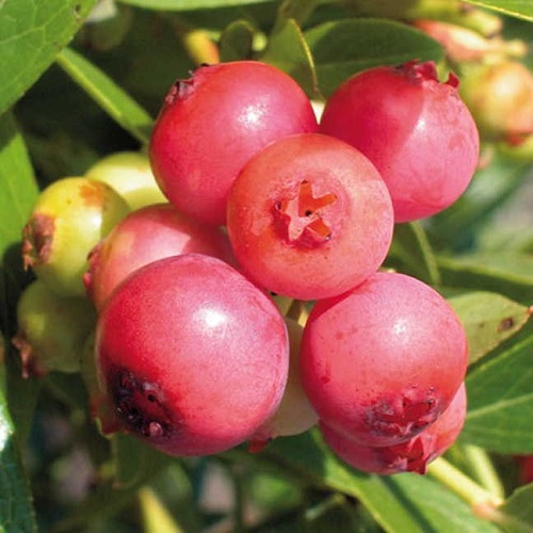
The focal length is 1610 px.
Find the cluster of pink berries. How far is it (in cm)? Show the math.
Position in the image: (276, 253)
Opposite edges: (219, 451), (369, 70)
Apparent size = √((369 − 219)² + (451 − 70)²) = 409 px
Physical size ≈ 3.1 cm
Depth = focal length × physical size / apparent size = 1610 × 3.1 / 409 = 12.2 cm
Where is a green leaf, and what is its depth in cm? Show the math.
Position in the image: (365, 48)
Opposite edges: (311, 53), (436, 42)
Apparent size = √((436 − 311)² + (53 − 42)²) = 125 px
Physical size ≈ 1.2 cm
Depth = focal length × physical size / apparent size = 1610 × 1.2 / 125 = 15.5 cm
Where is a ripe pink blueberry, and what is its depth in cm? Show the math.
Position in the image: (191, 354)
Opposite edges: (150, 264), (231, 446)
Apparent size = √((231 − 150)² + (446 − 264)²) = 199 px
Physical size ≈ 1.5 cm
Depth = focal length × physical size / apparent size = 1610 × 1.5 / 199 = 12.1 cm
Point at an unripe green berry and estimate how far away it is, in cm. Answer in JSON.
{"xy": [69, 230], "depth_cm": 13.8}
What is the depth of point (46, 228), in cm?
13.8
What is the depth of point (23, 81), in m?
0.139
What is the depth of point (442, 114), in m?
0.129
